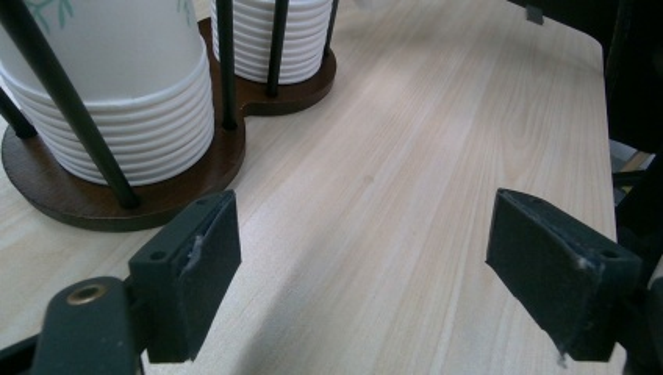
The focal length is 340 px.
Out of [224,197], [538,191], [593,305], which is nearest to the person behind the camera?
[593,305]

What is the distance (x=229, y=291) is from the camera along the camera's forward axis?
0.142 m

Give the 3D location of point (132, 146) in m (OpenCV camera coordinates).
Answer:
(-0.078, -0.016, 0.133)

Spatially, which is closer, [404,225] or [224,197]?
[224,197]

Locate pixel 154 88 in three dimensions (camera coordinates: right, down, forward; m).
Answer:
(-0.064, -0.036, 0.121)

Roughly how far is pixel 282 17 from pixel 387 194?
10.8cm

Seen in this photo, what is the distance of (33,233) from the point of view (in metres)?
0.140

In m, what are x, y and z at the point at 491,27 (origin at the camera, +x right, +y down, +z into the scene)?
(0.184, -0.181, 0.382)

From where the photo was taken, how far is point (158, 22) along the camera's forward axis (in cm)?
11.0

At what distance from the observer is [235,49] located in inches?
7.73

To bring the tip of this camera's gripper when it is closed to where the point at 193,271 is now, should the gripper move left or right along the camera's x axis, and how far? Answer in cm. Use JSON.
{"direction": "left", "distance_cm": 3.9}

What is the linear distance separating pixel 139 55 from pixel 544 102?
1.047 feet

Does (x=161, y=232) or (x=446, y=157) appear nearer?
(x=161, y=232)

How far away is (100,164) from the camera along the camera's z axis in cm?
12.1

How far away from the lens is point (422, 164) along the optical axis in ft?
0.705

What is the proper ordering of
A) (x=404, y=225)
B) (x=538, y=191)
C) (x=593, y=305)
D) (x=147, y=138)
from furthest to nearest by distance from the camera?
(x=538, y=191), (x=404, y=225), (x=147, y=138), (x=593, y=305)

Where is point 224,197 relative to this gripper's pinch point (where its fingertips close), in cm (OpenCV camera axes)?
(-3.9, -0.4, -2.2)

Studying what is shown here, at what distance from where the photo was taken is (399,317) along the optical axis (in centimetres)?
15.0

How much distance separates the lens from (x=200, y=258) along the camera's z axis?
0.073m

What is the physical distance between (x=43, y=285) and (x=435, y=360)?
159 millimetres

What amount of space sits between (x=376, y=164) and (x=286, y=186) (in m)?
0.058

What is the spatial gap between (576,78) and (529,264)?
36.2 cm

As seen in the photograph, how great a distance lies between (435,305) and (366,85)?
0.167 m

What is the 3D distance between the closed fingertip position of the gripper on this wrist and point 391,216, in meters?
0.076

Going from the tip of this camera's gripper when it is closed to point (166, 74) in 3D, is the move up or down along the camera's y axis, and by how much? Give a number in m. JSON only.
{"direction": "up", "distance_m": 0.048}

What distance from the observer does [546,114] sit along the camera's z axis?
0.940ft
